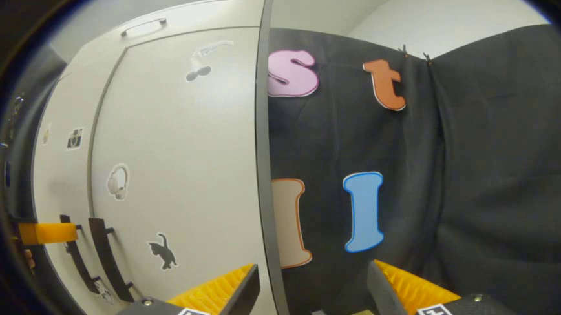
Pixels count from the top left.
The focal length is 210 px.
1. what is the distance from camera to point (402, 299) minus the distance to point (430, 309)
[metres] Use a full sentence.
From the viewpoint, point (402, 299) is farther than point (430, 309) by approximately 0.020 m.
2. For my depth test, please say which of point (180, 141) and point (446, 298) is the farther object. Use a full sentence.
Comparing how far point (180, 141) and point (446, 298) are from the camera, the farther is point (180, 141).
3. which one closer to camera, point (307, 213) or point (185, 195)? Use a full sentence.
Looking at point (307, 213) and point (185, 195), the camera sits closer to point (185, 195).
